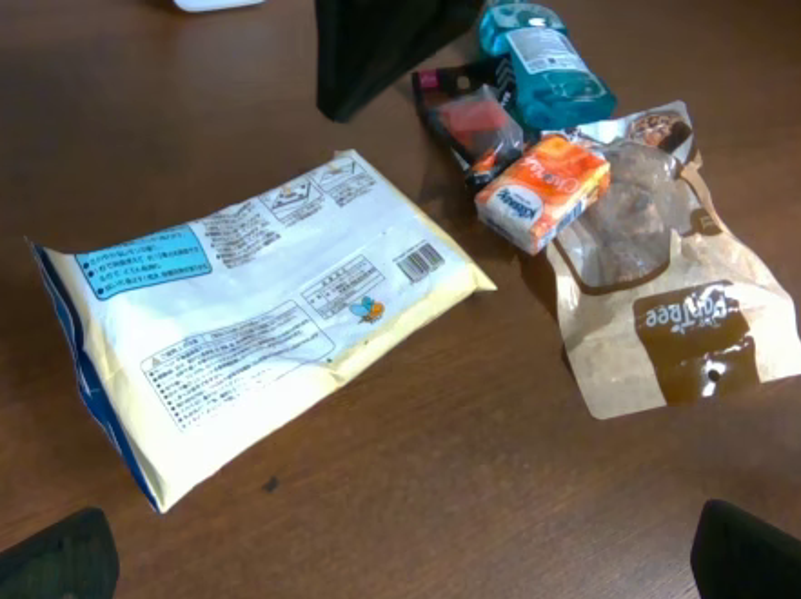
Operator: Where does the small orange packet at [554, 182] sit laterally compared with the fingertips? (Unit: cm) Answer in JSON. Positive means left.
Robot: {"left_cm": -9.4}
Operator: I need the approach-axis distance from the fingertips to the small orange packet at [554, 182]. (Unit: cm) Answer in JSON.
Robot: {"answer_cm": 30.8}
